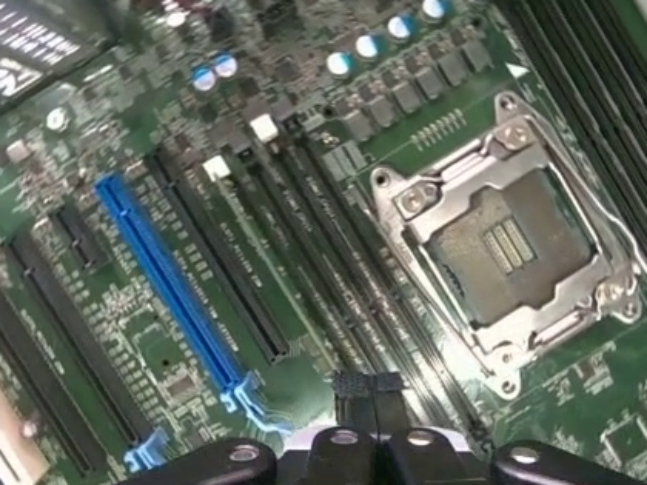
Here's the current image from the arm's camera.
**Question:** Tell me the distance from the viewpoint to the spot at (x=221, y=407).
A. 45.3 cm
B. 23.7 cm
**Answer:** B

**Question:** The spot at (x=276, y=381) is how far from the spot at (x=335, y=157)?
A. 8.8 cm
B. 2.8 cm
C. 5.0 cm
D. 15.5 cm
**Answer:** A

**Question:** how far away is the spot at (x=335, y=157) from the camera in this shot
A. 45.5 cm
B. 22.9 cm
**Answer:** B

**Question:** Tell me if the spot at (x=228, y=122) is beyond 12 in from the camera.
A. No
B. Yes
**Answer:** A

